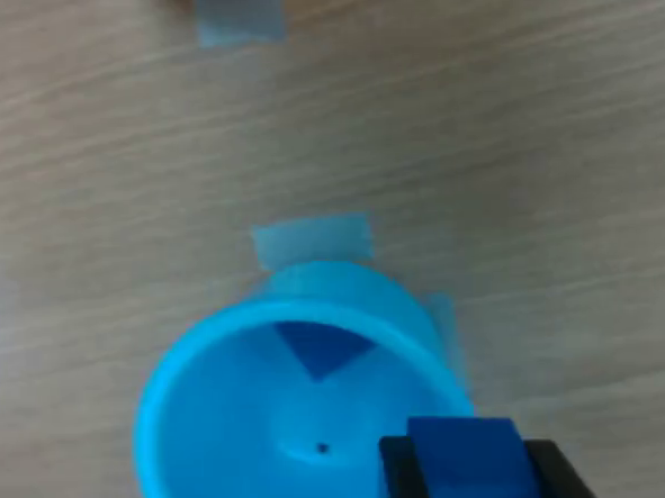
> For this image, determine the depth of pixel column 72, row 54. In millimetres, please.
Maybe 250 mm.
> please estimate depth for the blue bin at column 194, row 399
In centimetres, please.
The blue bin at column 194, row 399 sits about 22.0 cm away.
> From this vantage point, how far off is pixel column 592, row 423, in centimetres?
Estimated at 26.0 cm.
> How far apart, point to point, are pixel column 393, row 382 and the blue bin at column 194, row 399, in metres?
Looks like 0.079 m.
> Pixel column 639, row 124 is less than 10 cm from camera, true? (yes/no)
No.
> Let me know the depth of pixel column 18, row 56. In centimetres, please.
It's 25.2 cm away.
